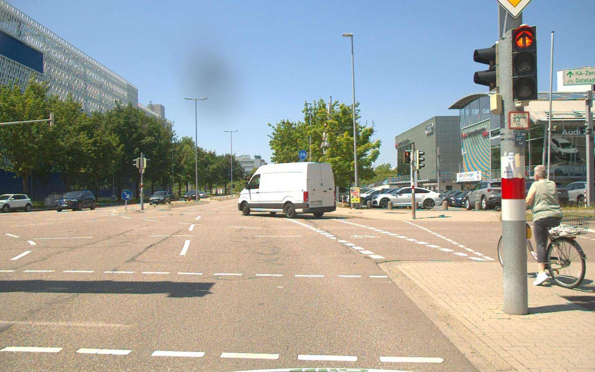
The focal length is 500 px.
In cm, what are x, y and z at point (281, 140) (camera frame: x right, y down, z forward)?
(-279, -539, 6688)

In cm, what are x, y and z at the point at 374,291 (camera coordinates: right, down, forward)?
(104, 150, 727)

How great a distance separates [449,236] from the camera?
578 inches

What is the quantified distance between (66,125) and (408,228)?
49148 mm

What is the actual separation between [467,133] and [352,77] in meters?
35.3

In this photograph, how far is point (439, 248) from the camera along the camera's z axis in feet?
39.0

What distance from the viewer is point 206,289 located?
7269 mm

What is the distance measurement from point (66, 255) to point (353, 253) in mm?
6111

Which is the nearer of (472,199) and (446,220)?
(446,220)

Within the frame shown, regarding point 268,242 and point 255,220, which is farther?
point 255,220

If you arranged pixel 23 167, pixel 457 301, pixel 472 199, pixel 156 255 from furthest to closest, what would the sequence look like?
pixel 23 167
pixel 472 199
pixel 156 255
pixel 457 301

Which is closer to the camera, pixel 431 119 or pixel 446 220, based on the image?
pixel 446 220

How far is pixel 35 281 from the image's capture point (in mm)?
7693

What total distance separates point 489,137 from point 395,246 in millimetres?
46832

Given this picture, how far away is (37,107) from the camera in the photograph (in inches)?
2206

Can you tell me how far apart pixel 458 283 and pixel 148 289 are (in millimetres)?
4642

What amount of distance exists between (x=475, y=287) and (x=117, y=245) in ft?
28.6

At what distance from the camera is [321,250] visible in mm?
11534

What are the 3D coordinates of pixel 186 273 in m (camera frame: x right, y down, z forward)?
(-1.96, 1.46, 8.47)

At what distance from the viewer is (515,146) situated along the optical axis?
4870 centimetres

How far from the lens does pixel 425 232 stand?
617 inches

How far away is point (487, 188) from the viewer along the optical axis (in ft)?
91.3

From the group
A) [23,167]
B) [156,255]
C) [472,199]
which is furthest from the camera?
[23,167]
